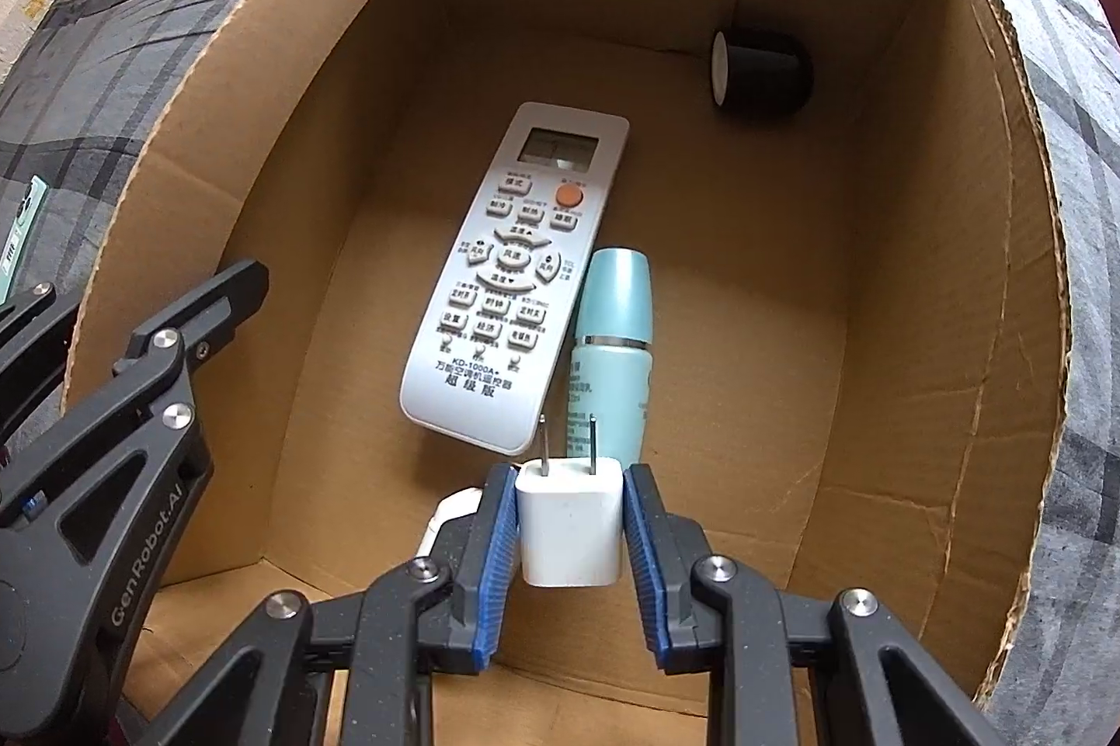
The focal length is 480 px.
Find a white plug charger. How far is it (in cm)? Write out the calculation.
Pixel: (572, 524)
Edge pixels: (517, 501), (621, 501)
Apparent span = 621 - 517 = 104 px
Actual span ≈ 2.4 cm
Depth = focal length * actual span / apparent span = 480 * 2.4 / 104 = 11.1 cm
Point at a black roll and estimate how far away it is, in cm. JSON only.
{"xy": [762, 70], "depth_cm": 15.3}
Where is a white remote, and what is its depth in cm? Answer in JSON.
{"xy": [513, 268], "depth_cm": 15.6}
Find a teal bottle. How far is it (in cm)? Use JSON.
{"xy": [614, 353], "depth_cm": 14.5}
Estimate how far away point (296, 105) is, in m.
0.126
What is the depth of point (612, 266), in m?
0.152
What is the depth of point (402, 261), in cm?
18.4
